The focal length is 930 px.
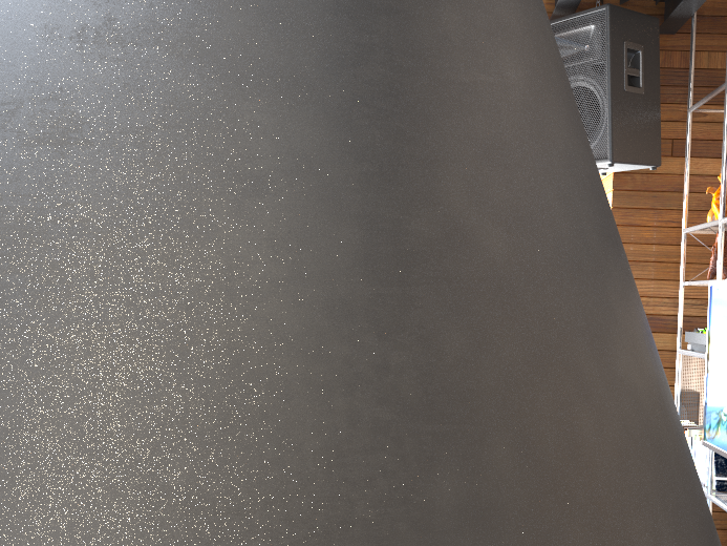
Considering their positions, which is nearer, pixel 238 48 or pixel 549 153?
pixel 238 48

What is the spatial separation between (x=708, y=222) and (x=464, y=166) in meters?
3.64

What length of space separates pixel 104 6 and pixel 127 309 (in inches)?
8.5

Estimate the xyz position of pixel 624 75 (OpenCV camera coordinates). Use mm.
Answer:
(1152, -871, 4142)

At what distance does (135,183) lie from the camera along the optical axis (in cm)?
59

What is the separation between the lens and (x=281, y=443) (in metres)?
0.55

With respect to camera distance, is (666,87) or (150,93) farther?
(666,87)

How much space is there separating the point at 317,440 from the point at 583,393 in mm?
232

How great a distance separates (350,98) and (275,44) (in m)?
0.06

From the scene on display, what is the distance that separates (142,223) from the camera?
1.90 feet

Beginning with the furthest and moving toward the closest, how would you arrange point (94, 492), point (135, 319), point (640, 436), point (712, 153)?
1. point (712, 153)
2. point (640, 436)
3. point (135, 319)
4. point (94, 492)

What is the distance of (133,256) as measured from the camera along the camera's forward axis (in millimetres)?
570

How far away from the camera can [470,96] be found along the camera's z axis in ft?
2.36

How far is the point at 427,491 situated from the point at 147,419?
177 mm

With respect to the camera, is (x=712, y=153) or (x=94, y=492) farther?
(x=712, y=153)

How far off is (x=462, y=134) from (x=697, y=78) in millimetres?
4426

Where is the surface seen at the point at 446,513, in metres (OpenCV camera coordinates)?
(0.05, 0.15, 0.57)

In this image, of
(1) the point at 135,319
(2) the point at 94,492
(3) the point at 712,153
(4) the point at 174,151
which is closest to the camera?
(2) the point at 94,492

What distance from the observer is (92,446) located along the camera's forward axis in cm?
53

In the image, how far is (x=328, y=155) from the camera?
63 centimetres

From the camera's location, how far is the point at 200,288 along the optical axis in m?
0.57

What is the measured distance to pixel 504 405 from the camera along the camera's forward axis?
63 centimetres

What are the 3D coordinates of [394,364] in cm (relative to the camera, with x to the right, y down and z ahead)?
(2, 6, 60)
